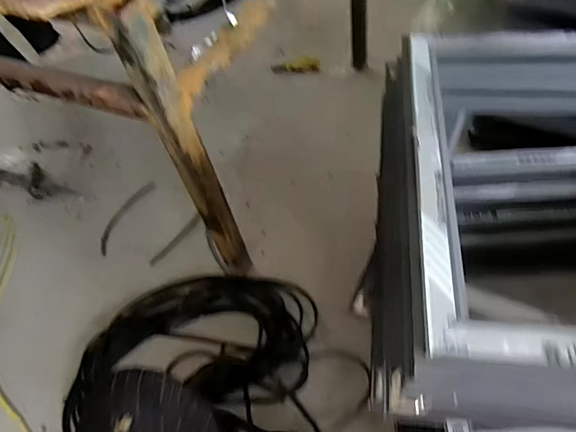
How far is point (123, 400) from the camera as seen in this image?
18.22 inches

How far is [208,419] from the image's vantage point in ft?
1.716

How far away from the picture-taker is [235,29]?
0.760 metres

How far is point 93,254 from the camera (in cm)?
122.0

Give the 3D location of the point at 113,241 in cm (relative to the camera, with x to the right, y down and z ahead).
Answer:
(-48.6, 6.9, 123.5)

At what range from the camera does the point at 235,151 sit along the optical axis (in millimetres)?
1405

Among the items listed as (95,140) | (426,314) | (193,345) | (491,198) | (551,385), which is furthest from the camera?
(95,140)

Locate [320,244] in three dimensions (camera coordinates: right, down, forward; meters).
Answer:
(0.091, 0.075, 1.145)

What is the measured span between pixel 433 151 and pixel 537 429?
35.5 cm

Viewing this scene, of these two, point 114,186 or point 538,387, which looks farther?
point 114,186

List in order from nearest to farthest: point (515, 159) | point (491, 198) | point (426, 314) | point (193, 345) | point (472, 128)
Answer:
point (426, 314)
point (515, 159)
point (491, 198)
point (193, 345)
point (472, 128)

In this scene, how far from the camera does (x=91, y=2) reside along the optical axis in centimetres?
55.5

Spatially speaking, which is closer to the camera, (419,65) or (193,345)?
(419,65)

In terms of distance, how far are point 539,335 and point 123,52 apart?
60.6 cm

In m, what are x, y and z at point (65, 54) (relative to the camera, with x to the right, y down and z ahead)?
(-0.901, -0.663, 1.754)

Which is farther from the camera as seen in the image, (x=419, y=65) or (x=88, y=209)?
(x=88, y=209)

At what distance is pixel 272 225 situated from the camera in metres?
1.232

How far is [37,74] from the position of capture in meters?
0.773

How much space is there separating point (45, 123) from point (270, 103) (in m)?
0.842

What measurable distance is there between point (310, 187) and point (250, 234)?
228 millimetres

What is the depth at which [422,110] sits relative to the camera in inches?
20.04

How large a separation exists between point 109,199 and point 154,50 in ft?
2.517

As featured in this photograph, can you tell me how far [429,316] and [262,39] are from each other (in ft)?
5.184
